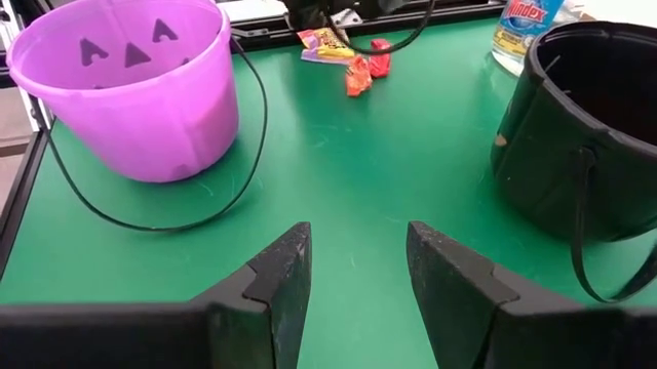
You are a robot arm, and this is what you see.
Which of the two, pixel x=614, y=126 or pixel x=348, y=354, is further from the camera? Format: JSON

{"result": "pixel x=614, y=126"}

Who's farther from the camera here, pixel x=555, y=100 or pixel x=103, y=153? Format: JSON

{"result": "pixel x=103, y=153"}

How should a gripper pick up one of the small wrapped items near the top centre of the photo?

Close the fingers gently around its middle so that the wrapper and its contents aren't crushed.

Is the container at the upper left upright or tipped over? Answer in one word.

Upright

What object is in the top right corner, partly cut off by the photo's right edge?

A black bucket

